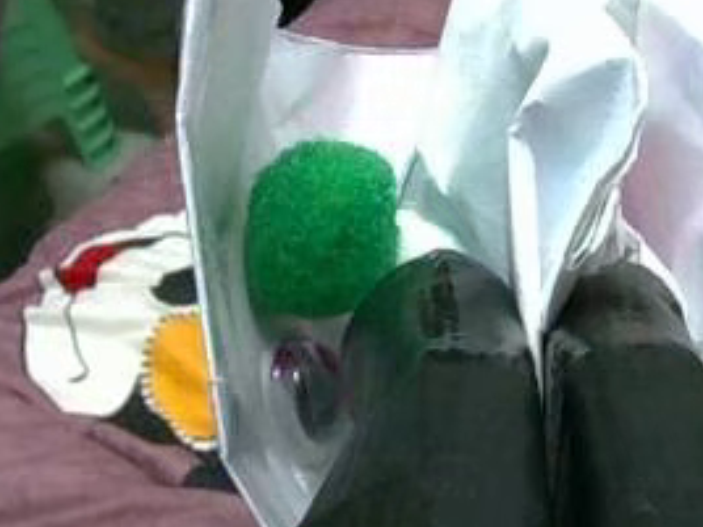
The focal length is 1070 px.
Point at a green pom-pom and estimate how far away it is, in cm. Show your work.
Location: (323, 203)
Edges: (322, 140), (322, 315)
Size in the image = 315 - 140 = 175 px
Actual size ≈ 1.8 cm
Distance from the camera = focal length × actual size / size in the image = 1070 × 1.8 / 175 = 11.0 cm
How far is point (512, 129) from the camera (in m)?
0.093
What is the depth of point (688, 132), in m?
0.115
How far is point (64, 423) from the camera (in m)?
0.469
